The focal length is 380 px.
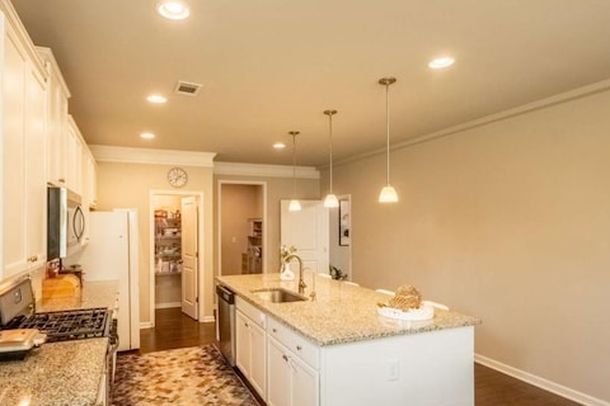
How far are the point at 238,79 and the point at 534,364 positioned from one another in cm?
362

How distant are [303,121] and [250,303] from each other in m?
2.00

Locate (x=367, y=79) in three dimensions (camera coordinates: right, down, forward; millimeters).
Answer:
(464, -928, 2926)

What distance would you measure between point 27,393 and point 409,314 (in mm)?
2056

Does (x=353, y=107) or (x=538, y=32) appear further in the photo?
(x=353, y=107)

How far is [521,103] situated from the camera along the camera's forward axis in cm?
361

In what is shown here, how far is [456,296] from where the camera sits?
4322mm

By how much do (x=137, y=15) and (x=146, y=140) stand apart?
302 cm

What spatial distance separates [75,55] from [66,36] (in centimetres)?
25

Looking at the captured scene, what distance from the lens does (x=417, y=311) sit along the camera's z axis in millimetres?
2463

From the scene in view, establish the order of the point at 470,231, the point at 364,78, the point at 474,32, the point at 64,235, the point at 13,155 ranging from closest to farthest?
the point at 13,155 → the point at 64,235 → the point at 474,32 → the point at 364,78 → the point at 470,231

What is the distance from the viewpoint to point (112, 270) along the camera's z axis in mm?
4243

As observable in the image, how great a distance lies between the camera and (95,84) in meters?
2.87

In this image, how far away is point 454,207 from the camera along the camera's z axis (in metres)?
4.42

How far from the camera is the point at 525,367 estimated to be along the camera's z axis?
11.8 ft

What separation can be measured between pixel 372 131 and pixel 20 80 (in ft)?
12.0

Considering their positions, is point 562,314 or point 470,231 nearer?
point 562,314

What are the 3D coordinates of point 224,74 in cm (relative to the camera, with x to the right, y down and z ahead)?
(-60, -93, 276)

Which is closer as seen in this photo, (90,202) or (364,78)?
(364,78)

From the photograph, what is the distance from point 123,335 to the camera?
416 cm

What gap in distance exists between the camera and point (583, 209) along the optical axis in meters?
3.24

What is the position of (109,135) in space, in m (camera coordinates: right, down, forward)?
(-2.38, -0.82, 4.47)

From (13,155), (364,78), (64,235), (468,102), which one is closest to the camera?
(13,155)
